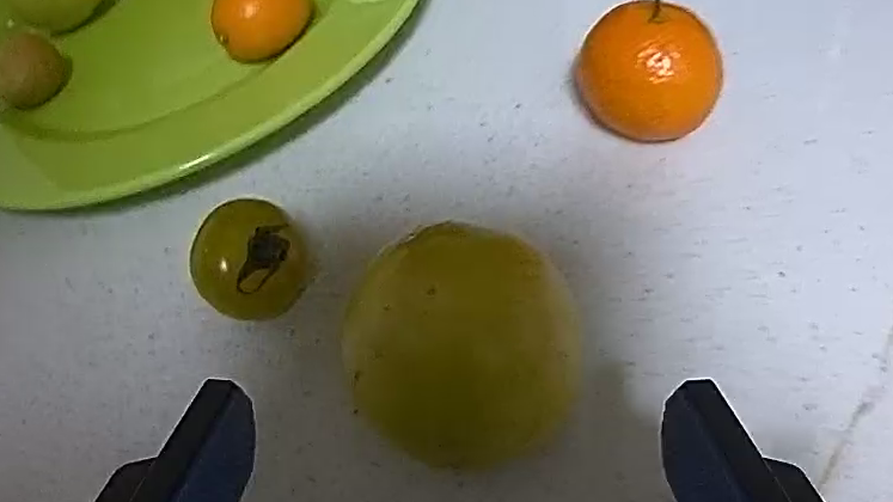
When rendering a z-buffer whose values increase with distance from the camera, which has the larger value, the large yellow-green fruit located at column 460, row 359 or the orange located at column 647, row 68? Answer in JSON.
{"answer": "the orange"}
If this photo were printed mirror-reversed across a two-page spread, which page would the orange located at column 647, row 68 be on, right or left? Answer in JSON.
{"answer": "left"}
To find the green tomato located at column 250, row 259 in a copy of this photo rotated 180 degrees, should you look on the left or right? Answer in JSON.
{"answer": "right"}
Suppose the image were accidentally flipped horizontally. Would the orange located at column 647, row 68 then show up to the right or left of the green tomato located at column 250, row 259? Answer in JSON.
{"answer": "left"}
